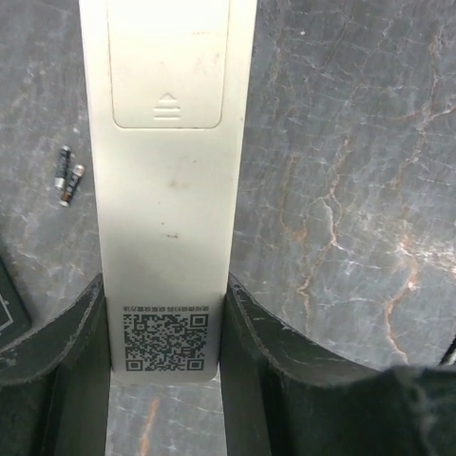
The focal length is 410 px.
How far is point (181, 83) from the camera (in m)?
0.09
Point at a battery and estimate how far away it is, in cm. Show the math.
Pixel: (78, 171)
Endpoints: (62, 205), (81, 165)
Apparent size = sqrt((81 - 62)^2 + (205 - 165)^2) = 44 px
True size: about 4.3 cm
Depth = focal length * true size / apparent size = 410 * 4.3 / 44 = 40.1 cm
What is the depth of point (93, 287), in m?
0.13
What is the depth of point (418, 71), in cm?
33.6
